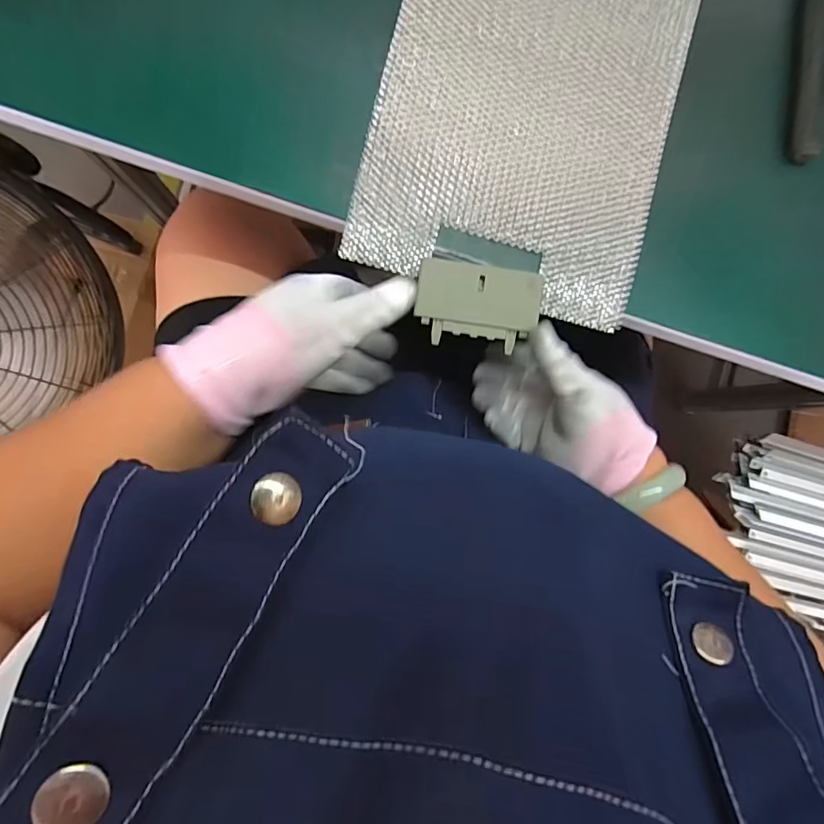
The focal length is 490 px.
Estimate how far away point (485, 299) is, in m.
0.338
